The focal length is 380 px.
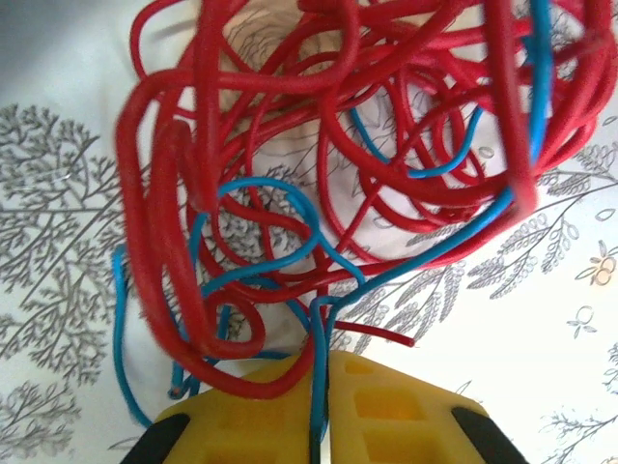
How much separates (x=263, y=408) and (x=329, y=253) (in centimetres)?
3.6

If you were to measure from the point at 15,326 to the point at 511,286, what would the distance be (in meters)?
0.123

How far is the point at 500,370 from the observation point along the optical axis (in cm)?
10.7

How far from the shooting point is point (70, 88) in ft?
0.259

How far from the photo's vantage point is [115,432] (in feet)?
0.282

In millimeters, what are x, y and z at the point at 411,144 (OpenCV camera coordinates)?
(24, -21, 91)

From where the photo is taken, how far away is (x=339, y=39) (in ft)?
0.297

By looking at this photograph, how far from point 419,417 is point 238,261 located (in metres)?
0.049

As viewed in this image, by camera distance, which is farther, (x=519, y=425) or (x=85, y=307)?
(x=519, y=425)

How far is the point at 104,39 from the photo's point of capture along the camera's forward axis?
8.0 centimetres

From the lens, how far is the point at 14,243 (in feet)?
0.259

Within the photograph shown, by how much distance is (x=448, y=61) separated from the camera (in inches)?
3.13

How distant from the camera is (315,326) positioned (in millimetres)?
84

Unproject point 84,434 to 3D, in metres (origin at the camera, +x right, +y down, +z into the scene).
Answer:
(-0.052, 0.046, 0.084)

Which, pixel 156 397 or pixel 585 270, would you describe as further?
pixel 585 270

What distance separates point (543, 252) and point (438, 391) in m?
0.062

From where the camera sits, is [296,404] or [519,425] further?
[519,425]

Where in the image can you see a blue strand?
(315, 367)
